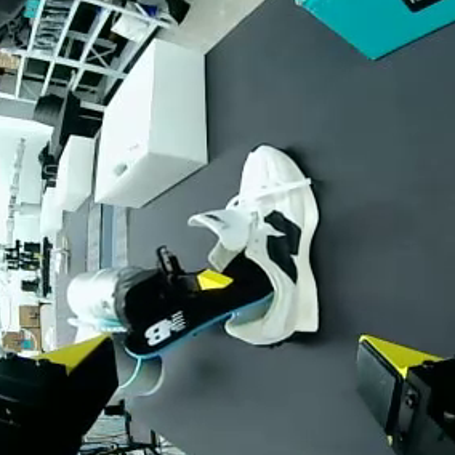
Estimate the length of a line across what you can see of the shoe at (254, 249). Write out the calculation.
True span ≈ 14.9 cm
Edge pixels: (212, 264), (315, 229)
Span in pixels = √((315 − 212)² + (264 − 229)²) = 109 px
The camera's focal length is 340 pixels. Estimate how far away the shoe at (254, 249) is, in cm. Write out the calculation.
Distance from the camera = focal length × true span ÷ span in pixels = 340 × 14.9 ÷ 109 = 46.5 cm
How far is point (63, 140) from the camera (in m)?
3.26
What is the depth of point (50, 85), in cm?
430.8
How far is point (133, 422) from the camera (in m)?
1.72
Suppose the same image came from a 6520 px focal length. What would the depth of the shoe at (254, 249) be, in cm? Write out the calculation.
Distance from the camera = focal length × true span ÷ span in pixels = 6520 × 14.9 ÷ 109 = 891.3 cm
